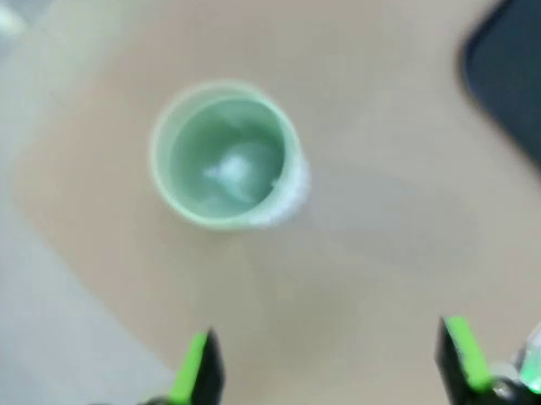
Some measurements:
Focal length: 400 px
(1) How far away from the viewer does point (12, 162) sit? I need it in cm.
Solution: Approximately 42.4 cm.
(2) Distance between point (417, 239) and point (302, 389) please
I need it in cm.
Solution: Approximately 20.1 cm.
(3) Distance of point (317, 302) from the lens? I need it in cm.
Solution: Approximately 39.5 cm.
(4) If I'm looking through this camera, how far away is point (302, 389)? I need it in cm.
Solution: Approximately 39.6 cm.
